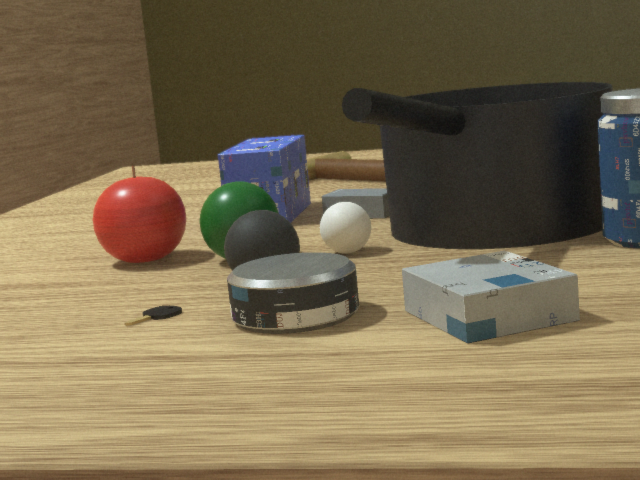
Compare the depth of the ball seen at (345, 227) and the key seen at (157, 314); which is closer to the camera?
the key
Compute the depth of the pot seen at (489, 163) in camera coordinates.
about 85.1 cm
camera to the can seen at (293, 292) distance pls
about 67.4 cm
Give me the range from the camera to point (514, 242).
about 86.3 cm
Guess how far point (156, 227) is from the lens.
about 90.9 cm
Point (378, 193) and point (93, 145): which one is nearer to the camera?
point (378, 193)
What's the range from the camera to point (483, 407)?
about 52.5 cm
